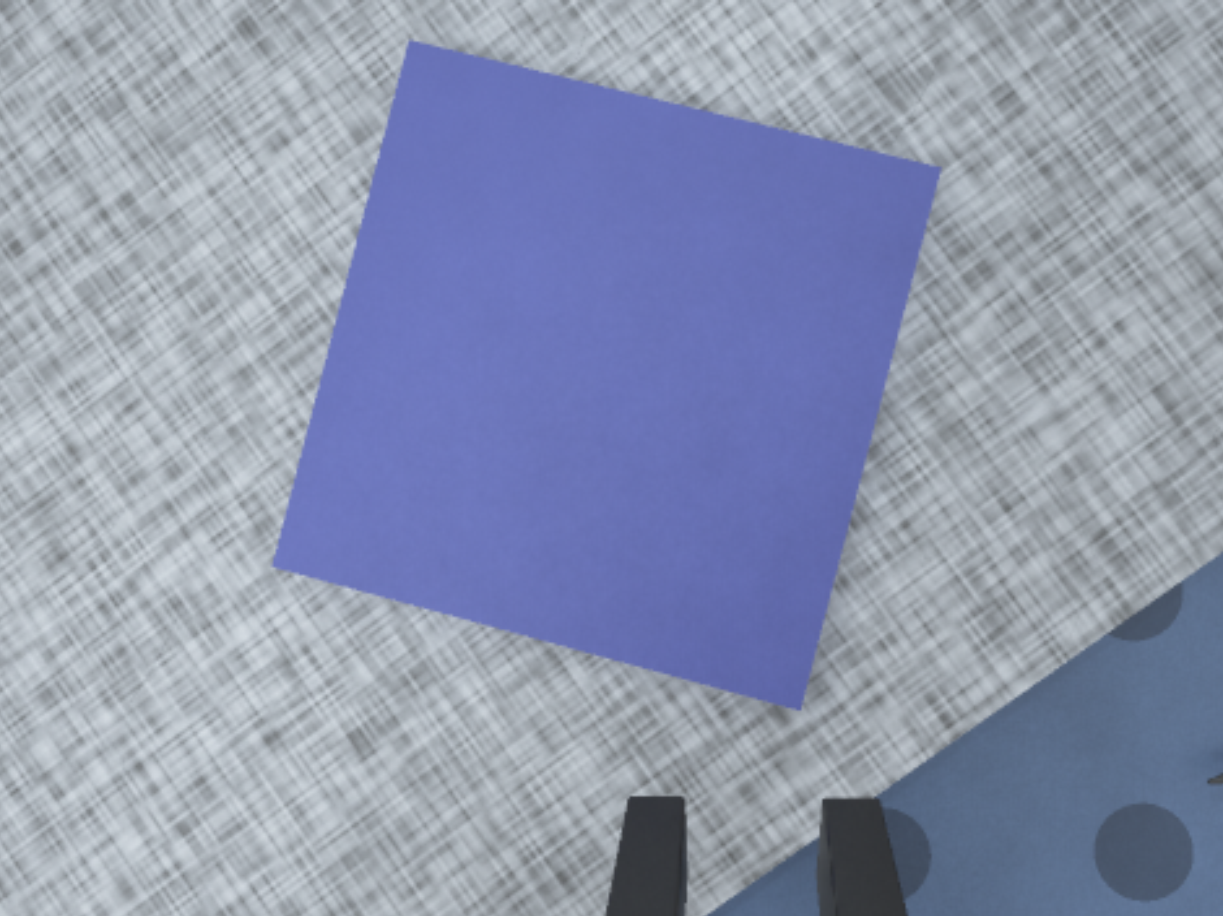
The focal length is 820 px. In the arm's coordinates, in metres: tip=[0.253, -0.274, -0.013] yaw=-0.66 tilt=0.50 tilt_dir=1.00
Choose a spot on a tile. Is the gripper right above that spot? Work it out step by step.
Tile: pixel (607, 370)
Spot straight below the gripper: (757, 738)
Error right in the image ≈ -0.030 m
Error up in the image ≈ 0.072 m
Image right, in the arm's axes = (cos(yaw), sin(yaw)) = (cos(-0.66), sin(-0.66)) = (0.790, -0.613)
Image up, in the arm's axes = (-sin(yaw), cos(yaw)) = (0.613, 0.790)
Move = error right × image right + error up × image up = -0.030 × (0.790, -0.613) + 0.072 × (0.613, 0.790) = (0.020, 0.075) m
Target = tip + move = (0.253, -0.274) + (0.020, 0.075) = (0.273, -0.199) m
Distance to move = √(0.020² + 0.075²) = 0.078 m
Lined up (within 0.02 m)? 0.078 ≥ 0.02, so no
